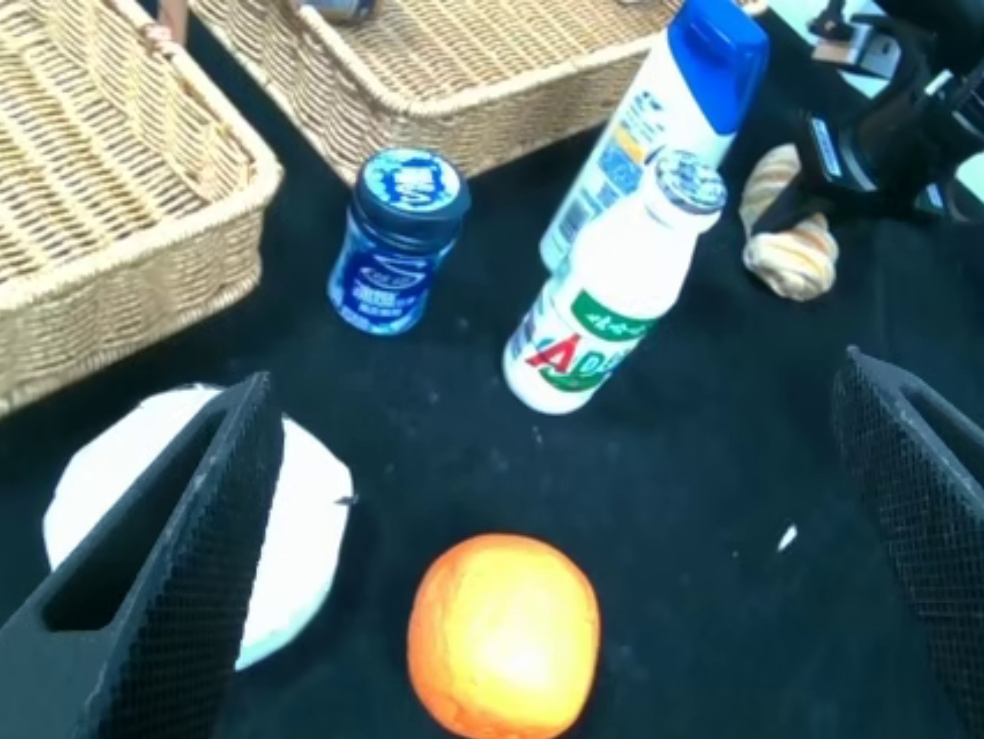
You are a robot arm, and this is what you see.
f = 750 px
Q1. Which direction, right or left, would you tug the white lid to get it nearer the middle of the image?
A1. left

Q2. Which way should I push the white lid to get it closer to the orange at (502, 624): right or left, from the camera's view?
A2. left

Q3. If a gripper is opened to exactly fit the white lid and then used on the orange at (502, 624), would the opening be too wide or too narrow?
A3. too narrow

